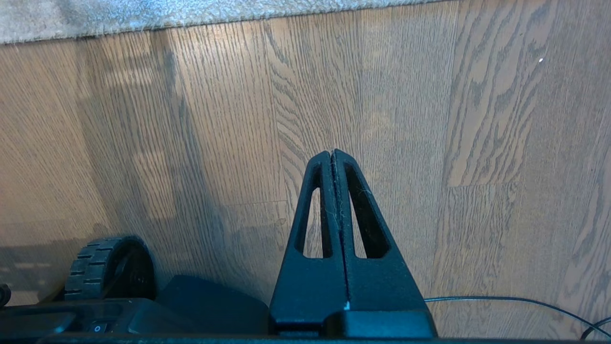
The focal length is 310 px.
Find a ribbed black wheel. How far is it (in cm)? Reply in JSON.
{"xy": [111, 269], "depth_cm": 44.1}
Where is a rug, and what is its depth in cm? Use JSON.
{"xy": [35, 19], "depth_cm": 38.3}
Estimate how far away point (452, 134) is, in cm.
45.0
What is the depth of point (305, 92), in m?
0.431
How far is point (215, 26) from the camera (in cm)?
39.8
